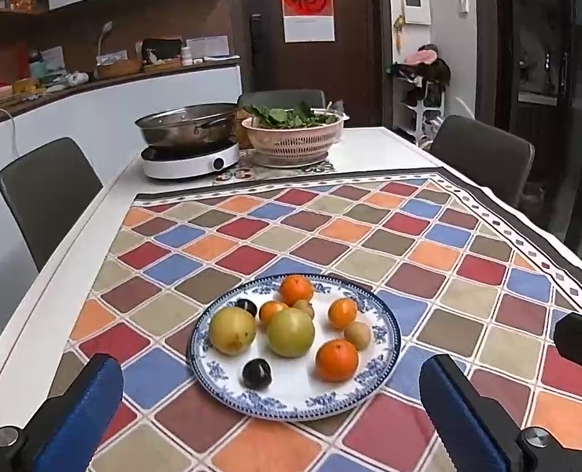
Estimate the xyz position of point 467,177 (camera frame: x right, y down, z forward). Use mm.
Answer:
(434, -147, 873)

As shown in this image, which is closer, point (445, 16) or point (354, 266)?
point (354, 266)

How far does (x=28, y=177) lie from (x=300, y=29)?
1987 mm

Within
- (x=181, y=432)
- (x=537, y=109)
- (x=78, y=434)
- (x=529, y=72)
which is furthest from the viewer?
(x=529, y=72)

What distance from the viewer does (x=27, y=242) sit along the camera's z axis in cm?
72.2

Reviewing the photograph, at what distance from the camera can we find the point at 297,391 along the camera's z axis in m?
0.33

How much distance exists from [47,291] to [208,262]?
0.833ft

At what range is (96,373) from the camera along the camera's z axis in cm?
9.6

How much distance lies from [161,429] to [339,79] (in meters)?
2.46

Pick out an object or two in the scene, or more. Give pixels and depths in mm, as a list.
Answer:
- yellow pear (233, 330): 359 mm
- colourful tablecloth (401, 264): 519 mm
- white cooker (191, 152): 860 mm
- green apple (290, 331): 360 mm
- blue-patterned white plate (376, 377): 330 mm

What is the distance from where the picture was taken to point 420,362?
0.36 meters

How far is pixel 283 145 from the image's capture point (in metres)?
0.85

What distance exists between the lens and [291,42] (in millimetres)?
2246

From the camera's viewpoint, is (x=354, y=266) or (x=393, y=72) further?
(x=393, y=72)

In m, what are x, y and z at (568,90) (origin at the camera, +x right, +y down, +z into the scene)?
(1.213, -0.640, 1.268)

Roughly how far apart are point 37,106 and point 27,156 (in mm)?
732

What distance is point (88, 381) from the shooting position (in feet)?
0.30

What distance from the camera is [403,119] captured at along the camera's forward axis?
2.28 m
